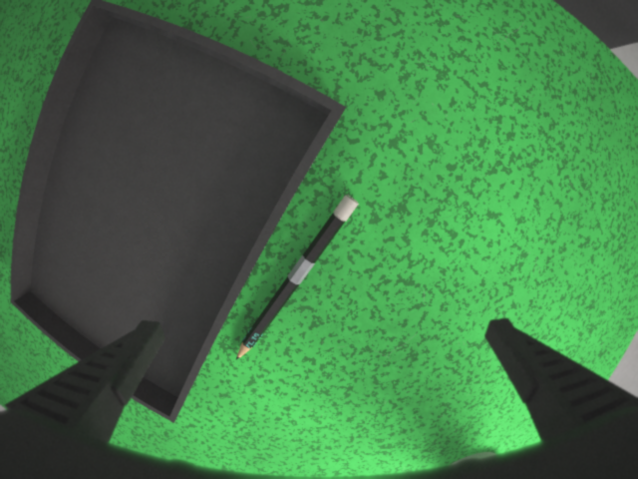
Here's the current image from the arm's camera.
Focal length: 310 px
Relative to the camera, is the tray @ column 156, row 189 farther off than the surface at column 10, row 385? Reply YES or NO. NO
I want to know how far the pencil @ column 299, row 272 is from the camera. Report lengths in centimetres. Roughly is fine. That's 20 cm.
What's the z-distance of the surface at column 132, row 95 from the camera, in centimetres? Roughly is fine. The camera is 17 cm from the surface at column 132, row 95.
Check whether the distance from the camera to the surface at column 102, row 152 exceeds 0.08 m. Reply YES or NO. YES
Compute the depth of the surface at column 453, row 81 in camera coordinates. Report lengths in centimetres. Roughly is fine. Estimated at 18 cm.
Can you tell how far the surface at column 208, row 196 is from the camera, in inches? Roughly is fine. 8 in.
